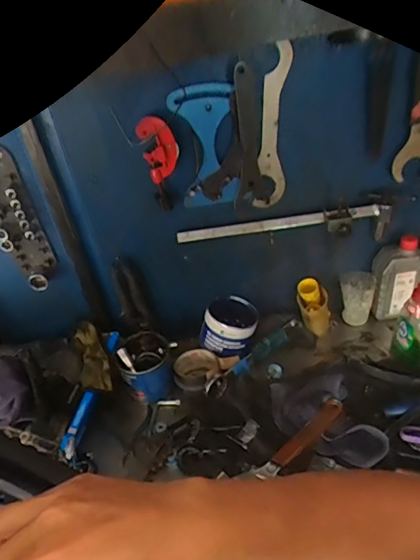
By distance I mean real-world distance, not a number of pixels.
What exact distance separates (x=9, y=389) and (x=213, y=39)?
63.8cm

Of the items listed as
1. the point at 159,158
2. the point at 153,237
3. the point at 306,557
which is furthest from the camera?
the point at 153,237

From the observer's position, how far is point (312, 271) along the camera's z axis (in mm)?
885

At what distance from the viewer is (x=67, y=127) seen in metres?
0.688

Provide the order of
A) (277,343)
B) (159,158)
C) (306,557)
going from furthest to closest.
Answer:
(277,343) → (159,158) → (306,557)

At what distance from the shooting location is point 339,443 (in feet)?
2.295

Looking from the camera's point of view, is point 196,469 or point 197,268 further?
point 197,268

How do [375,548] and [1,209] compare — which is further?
[1,209]

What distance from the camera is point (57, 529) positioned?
0.853 ft

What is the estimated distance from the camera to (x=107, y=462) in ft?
2.450

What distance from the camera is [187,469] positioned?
28.19 inches

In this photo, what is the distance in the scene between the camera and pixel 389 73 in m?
0.709

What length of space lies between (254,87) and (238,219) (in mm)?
224

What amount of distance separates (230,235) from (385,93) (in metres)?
0.342

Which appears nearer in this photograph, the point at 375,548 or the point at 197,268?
the point at 375,548

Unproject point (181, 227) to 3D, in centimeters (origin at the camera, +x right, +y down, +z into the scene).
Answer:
(-5.1, -9.3, 79.2)

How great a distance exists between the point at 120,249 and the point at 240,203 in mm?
234

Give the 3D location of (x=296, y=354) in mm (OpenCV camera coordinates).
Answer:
(177, 153, 914)

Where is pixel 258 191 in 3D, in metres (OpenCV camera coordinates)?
(0.086, -0.155, 0.784)

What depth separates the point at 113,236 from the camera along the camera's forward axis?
2.616 ft

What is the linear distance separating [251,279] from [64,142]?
0.416 metres

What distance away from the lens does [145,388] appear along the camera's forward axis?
816 millimetres
